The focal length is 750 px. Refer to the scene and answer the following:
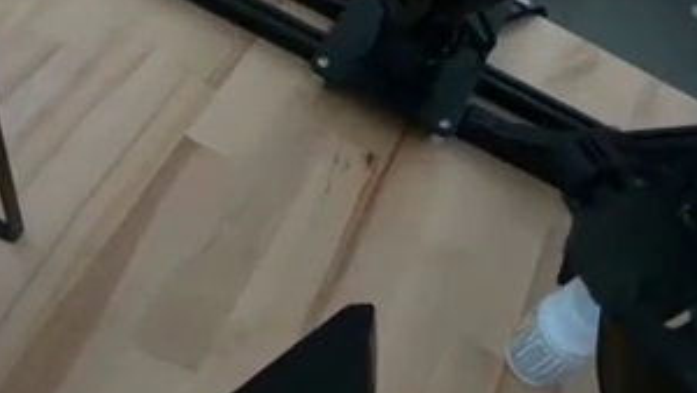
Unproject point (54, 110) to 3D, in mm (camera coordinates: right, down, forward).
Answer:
(-203, -60, 548)

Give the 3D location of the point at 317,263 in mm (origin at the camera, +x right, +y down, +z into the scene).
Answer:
(-21, 47, 533)

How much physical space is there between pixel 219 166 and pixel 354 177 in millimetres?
100

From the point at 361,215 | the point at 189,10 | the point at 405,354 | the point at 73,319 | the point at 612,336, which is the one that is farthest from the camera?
the point at 189,10

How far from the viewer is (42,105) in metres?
0.548

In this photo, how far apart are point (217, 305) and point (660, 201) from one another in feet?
0.933

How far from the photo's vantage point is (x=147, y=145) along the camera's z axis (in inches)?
21.70

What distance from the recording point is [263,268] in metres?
0.522

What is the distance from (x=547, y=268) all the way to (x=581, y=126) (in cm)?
14.4

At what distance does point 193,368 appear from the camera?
47.6 centimetres

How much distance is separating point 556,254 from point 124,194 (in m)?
0.326

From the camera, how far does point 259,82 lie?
605mm

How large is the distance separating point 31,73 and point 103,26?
6.8 centimetres

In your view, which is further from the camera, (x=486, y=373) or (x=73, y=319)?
(x=486, y=373)

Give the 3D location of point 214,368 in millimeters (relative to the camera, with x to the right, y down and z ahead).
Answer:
(-82, 108, 478)

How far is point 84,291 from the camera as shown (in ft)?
1.594

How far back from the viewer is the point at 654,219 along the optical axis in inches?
15.25

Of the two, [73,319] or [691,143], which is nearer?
[73,319]

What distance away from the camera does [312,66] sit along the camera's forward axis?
0.604 meters

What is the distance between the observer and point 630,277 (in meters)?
0.392

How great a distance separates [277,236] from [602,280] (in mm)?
233

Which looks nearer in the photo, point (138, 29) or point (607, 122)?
point (138, 29)

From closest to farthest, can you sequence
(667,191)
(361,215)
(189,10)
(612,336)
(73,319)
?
1. (612,336)
2. (667,191)
3. (73,319)
4. (361,215)
5. (189,10)
